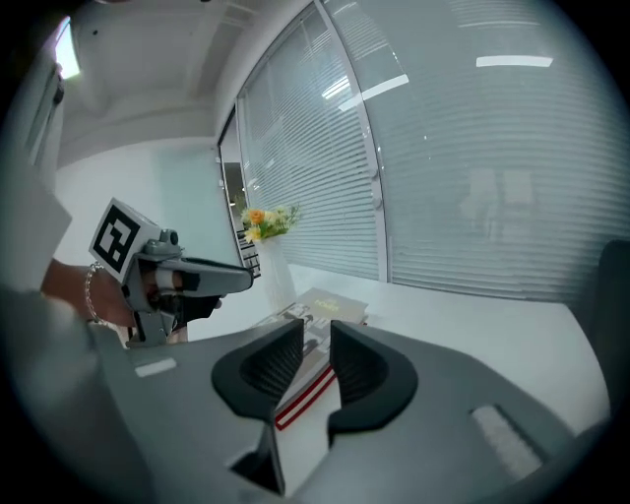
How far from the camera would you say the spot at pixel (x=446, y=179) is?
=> 30.6 cm
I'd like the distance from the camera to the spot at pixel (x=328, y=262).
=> 70.8 cm
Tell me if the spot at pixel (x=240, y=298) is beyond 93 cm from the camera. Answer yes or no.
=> no
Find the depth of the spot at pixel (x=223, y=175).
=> 182.7 cm
